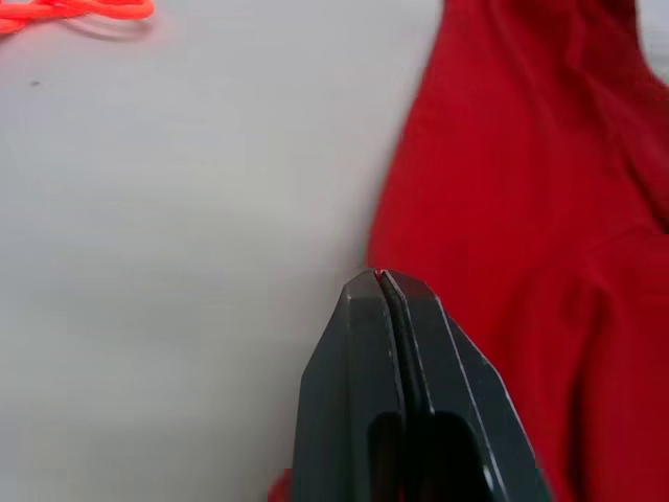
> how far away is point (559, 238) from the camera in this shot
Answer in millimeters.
around 153 mm
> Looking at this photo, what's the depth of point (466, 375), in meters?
around 0.061 m
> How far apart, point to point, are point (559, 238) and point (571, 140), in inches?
around 2.8 in
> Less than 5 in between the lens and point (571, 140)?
no
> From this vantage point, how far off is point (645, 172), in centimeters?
around 18.8 cm
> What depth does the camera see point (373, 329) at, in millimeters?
around 66 mm
